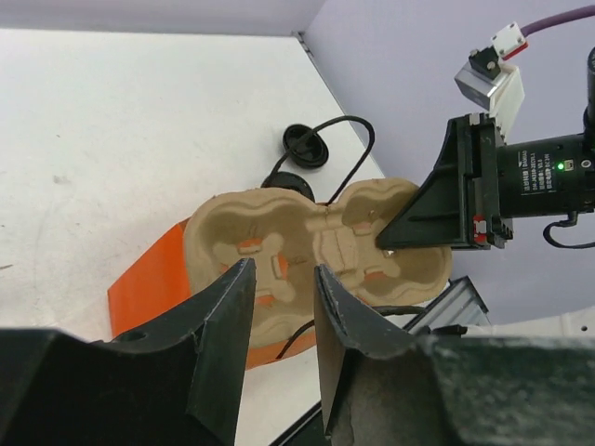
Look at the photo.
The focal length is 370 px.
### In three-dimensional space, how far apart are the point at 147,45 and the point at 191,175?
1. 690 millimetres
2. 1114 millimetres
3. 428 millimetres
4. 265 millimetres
4

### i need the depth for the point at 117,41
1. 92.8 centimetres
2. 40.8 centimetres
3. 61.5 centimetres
3

